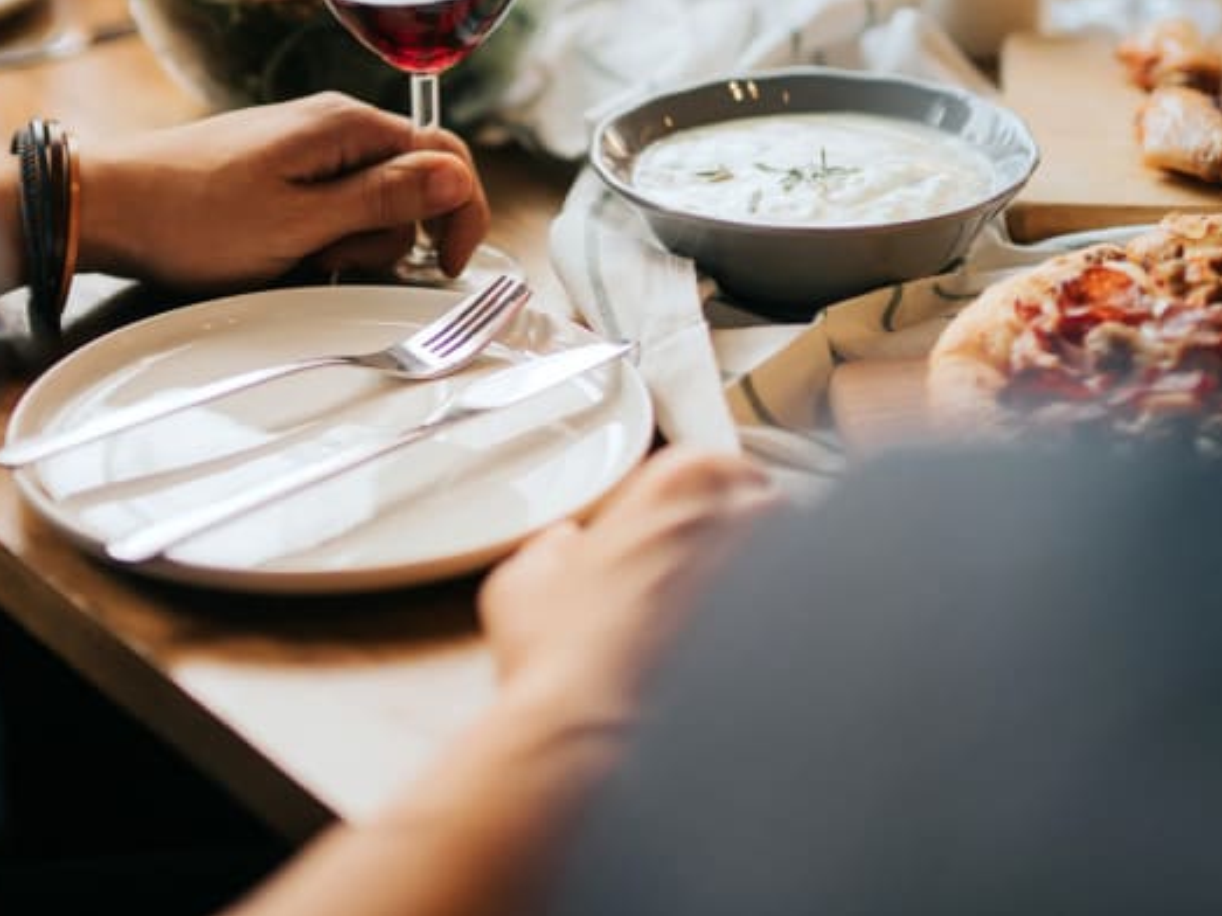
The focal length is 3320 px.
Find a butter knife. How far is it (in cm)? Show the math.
Position in the image: (370, 449)
Edges: (113, 557), (627, 342)
Apparent span = sqrt((627 - 113)^2 + (557 - 342)^2) = 557 px
Physical span: about 20.2 cm
Depth = focal length * physical span / apparent span = 3320 * 20.2 / 557 = 120.4 cm
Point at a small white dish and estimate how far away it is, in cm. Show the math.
Position in the image: (358, 505)
Edges: (8, 435), (643, 449)
Apparent span = sqrt((643 - 8)^2 + (449 - 435)^2) = 635 px
Physical span: about 22.8 cm
Depth = focal length * physical span / apparent span = 3320 * 22.8 / 635 = 119.2 cm
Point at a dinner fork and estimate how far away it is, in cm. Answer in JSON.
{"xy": [391, 358], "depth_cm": 124.6}
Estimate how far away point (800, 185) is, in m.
1.33
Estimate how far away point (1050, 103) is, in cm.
151.5
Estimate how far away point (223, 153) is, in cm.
132.7
